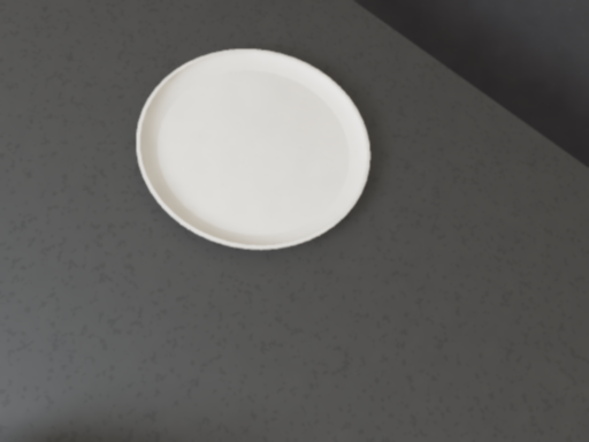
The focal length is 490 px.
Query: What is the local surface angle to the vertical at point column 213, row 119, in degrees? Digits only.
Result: 90
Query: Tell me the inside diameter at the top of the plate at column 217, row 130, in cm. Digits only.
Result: 20.9
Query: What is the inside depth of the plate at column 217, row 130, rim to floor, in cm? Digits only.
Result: 1.1
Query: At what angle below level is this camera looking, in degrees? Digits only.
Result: 64
